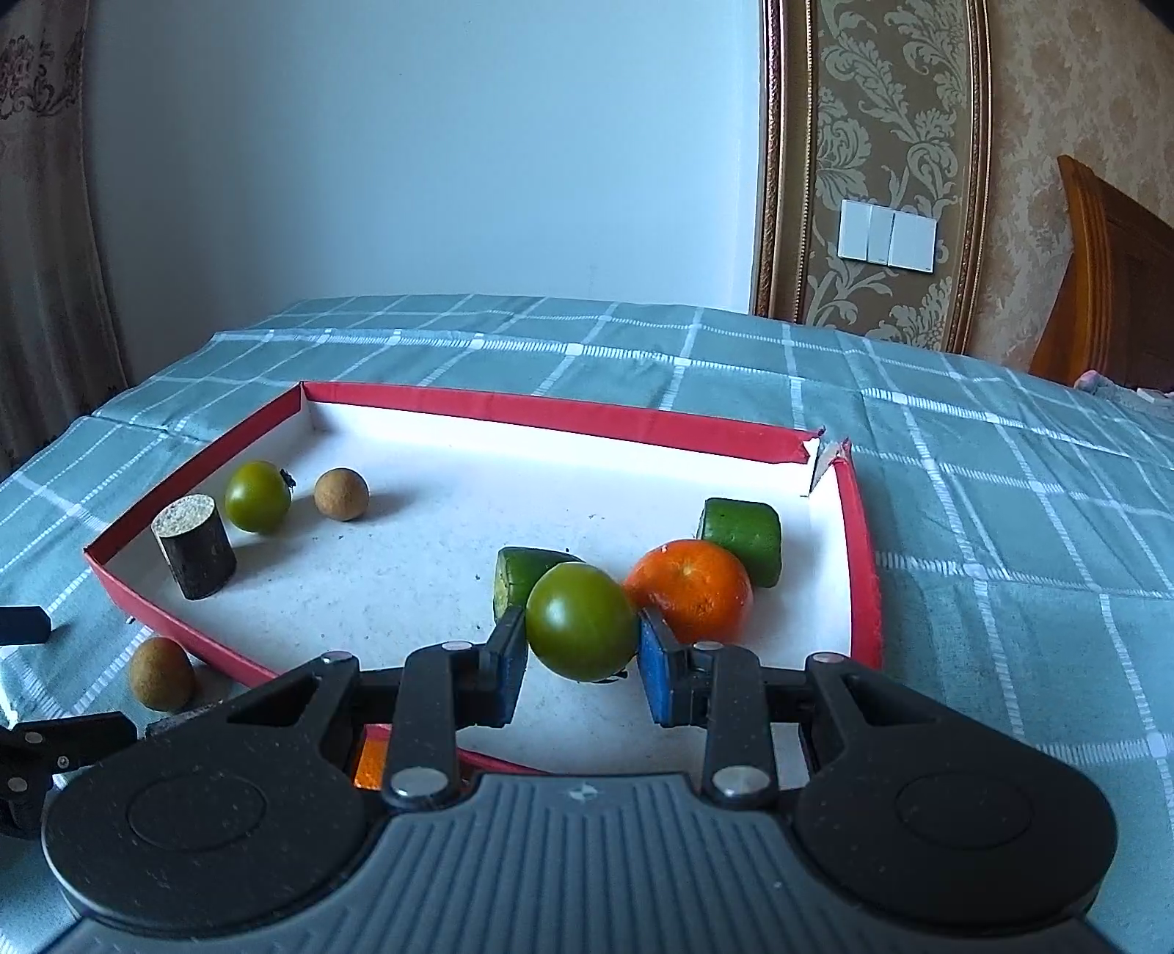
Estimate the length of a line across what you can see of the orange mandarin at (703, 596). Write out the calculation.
Actual size ≈ 4.0 cm
Edges: (651, 551), (741, 628)
Size in pixels = √((741 − 651)² + (628 − 551)²) = 118 px
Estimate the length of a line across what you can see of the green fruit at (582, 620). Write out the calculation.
Actual size ≈ 2.9 cm
Edges: (582, 563), (582, 682)
Size in pixels = 682 − 563 = 119 px
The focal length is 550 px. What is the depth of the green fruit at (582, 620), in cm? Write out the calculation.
Depth = focal length × actual size / size in pixels = 550 × 2.9 / 119 = 13.4 cm
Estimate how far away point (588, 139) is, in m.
0.679
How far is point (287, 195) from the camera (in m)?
0.712
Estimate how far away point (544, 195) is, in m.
0.729
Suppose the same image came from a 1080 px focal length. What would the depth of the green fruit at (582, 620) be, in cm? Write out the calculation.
Depth = focal length × actual size / size in pixels = 1080 × 2.9 / 119 = 26.3 cm
